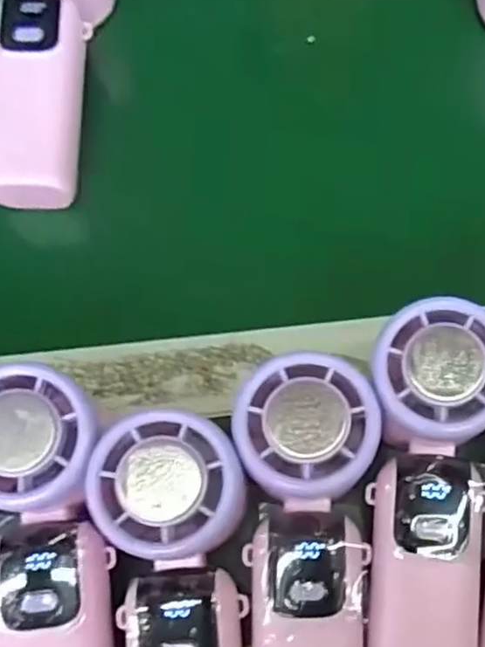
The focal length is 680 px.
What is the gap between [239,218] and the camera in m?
0.465

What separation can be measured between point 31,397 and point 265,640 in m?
0.126

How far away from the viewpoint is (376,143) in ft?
1.578

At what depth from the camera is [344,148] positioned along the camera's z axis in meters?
0.481

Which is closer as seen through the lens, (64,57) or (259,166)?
(64,57)

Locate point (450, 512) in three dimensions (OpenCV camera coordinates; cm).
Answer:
(8.1, 7.3, 24.7)

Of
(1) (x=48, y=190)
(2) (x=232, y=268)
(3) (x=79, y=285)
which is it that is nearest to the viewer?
(1) (x=48, y=190)

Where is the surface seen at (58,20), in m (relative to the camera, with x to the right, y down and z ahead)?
(-0.086, -0.142, 0.378)

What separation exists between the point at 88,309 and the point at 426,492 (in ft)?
0.797

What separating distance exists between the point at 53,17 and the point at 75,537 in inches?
10.17

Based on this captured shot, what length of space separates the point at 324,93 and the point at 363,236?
93 millimetres

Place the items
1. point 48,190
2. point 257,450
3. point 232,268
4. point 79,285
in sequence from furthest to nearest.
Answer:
point 232,268, point 79,285, point 48,190, point 257,450

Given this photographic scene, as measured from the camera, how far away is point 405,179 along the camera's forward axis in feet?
1.587

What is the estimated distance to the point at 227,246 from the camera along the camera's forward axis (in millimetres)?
462

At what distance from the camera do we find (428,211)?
48.4 cm

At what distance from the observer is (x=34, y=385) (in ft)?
0.863

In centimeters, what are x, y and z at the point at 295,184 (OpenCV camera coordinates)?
(3.8, -8.9, 47.6)

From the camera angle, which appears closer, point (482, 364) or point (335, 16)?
point (482, 364)

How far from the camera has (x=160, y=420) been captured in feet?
0.828

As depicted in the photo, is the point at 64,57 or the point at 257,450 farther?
the point at 64,57

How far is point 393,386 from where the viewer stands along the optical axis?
0.835 ft

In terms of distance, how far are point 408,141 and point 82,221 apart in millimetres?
224
